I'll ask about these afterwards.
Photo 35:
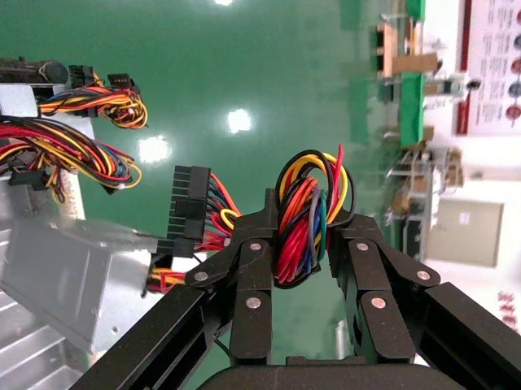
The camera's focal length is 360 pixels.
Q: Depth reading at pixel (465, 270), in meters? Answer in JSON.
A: {"value_m": 10.66}
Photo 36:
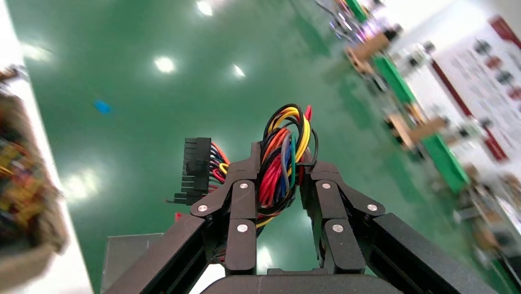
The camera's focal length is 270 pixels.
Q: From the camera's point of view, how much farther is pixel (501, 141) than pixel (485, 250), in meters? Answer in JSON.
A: {"value_m": 1.39}
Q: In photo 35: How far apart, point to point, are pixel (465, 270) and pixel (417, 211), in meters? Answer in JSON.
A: {"value_m": 3.55}
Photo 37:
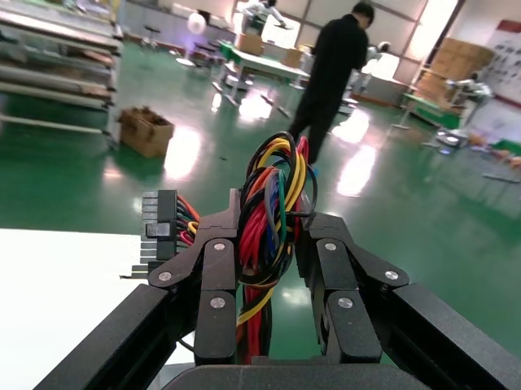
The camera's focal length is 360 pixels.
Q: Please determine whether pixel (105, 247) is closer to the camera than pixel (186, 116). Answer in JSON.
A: {"value": true}
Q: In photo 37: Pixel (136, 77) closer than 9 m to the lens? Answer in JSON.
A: {"value": true}
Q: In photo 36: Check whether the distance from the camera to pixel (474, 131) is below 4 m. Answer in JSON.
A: {"value": false}
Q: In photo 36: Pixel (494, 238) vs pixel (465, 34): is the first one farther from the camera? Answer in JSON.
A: {"value": false}
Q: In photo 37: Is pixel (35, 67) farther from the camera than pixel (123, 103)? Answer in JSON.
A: {"value": false}
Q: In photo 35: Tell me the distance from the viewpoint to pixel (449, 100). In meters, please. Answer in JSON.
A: {"value_m": 8.00}
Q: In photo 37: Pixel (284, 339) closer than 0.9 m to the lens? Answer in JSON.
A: {"value": false}
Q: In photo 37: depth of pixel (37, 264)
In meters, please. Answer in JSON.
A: {"value_m": 0.82}
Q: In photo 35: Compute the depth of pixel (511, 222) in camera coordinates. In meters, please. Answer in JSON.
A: {"value_m": 9.71}
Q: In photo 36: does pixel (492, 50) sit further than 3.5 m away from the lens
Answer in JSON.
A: {"value": true}
